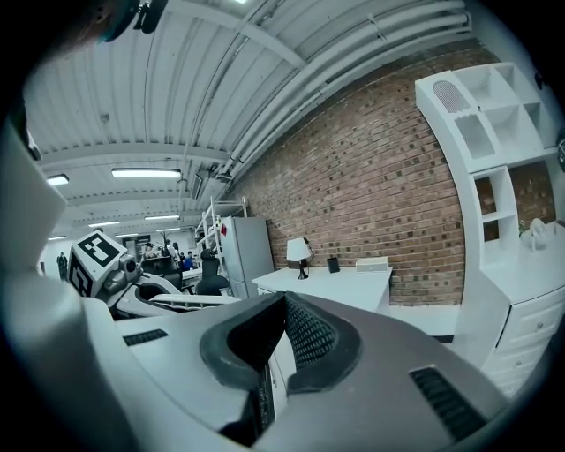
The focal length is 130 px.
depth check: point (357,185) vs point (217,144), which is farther point (217,144)
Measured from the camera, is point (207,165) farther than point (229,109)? yes
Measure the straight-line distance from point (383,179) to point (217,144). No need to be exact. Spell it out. two hundred forty-two centimetres
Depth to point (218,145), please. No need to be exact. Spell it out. one hundred ninety-two centimetres
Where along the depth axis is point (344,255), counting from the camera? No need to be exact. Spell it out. one hundred nineteen centimetres
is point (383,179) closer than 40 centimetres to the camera no
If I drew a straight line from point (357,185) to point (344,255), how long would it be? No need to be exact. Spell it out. sixty-five centimetres
